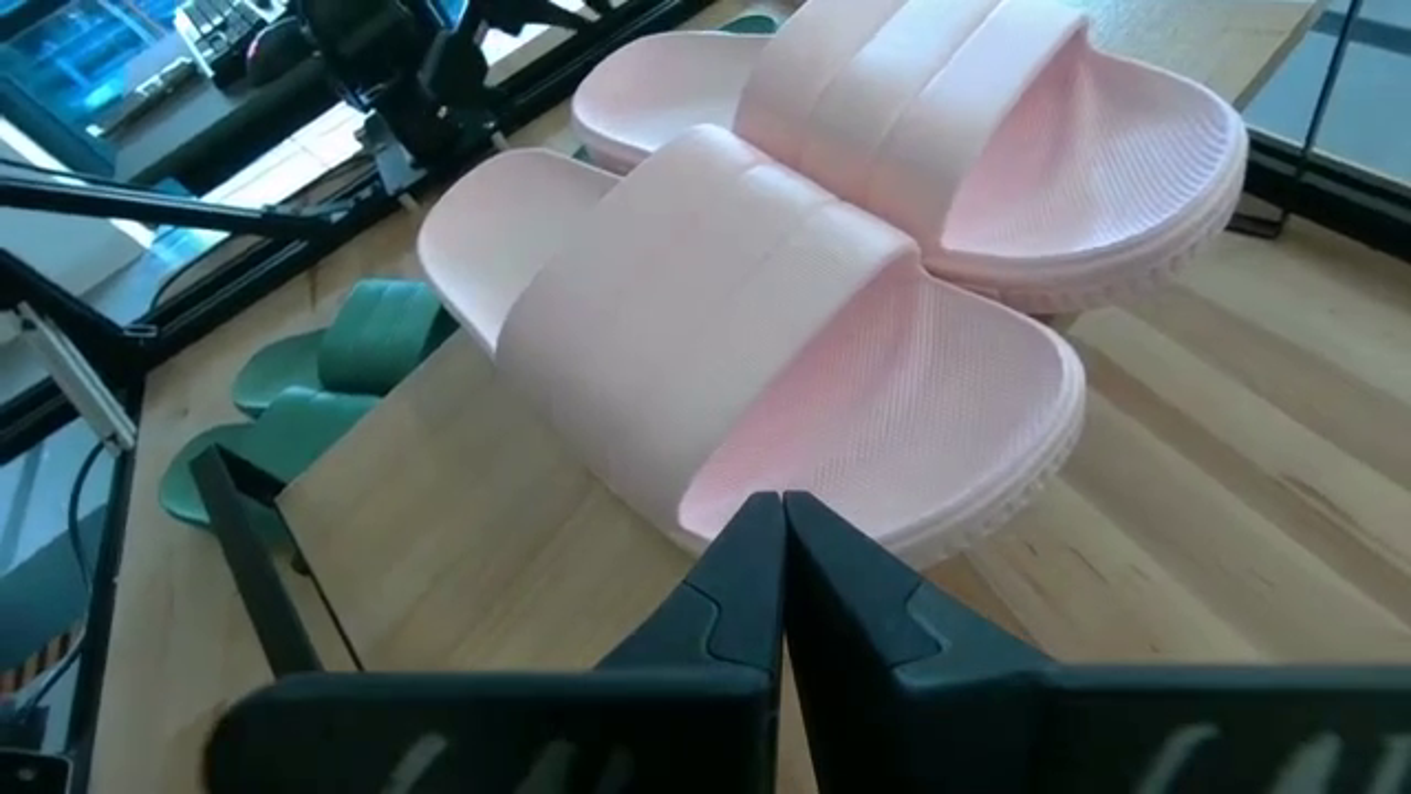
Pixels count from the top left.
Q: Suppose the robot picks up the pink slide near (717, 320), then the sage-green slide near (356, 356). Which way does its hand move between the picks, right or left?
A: Left
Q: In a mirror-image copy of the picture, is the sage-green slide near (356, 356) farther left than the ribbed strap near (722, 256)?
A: No
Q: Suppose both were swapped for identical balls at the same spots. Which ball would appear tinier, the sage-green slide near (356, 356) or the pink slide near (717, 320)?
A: The sage-green slide
